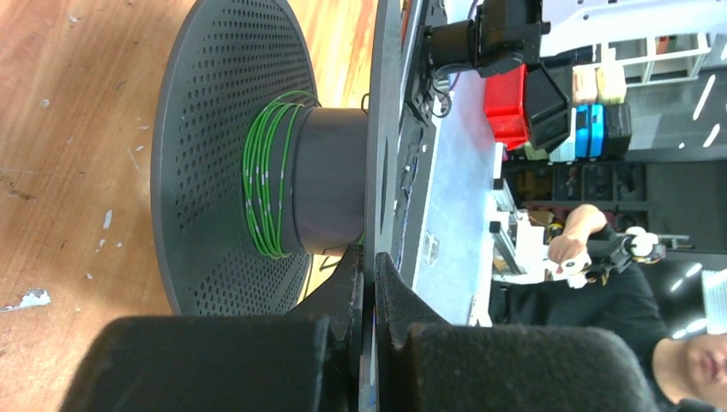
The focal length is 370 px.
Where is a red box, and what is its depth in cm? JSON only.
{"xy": [507, 107], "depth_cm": 77.6}
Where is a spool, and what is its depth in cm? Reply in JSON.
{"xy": [214, 129], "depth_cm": 14.5}
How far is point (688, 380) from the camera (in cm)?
75.7
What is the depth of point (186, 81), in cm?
12.5
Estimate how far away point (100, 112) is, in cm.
16.9
